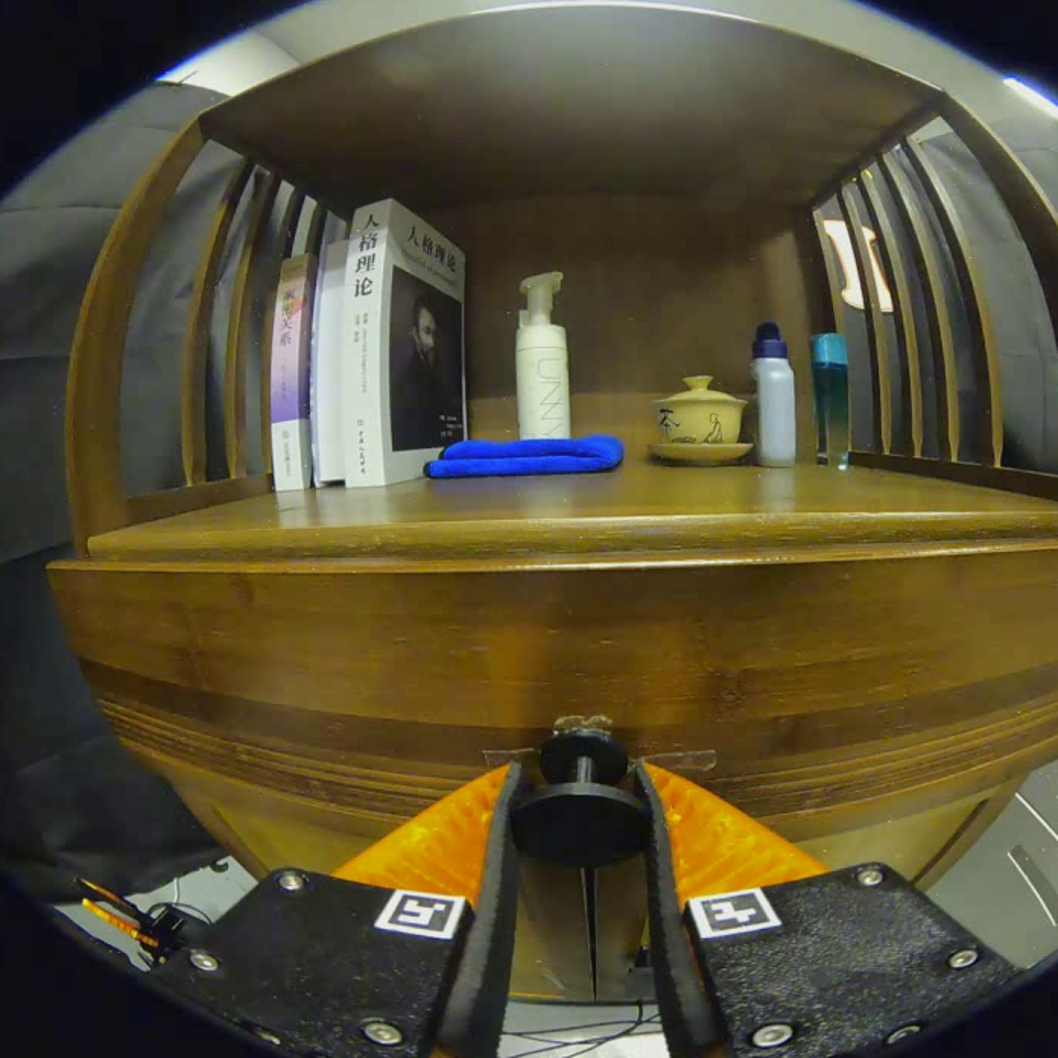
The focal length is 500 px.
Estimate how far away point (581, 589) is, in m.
0.14
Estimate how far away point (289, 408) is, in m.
0.33
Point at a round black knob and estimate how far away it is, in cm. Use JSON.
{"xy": [581, 824], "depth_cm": 11.0}
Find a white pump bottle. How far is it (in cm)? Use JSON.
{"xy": [540, 338], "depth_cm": 36.4}
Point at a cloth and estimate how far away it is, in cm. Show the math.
Location: (534, 455)
Edges: (438, 460), (621, 452)
Size in the image = sqrt((621 - 438)^2 + (460 - 452)^2) = 183 px
Actual size ≈ 13.5 cm
Depth = focal length * actual size / size in the image = 500 * 13.5 / 183 = 36.9 cm
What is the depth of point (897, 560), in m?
0.14
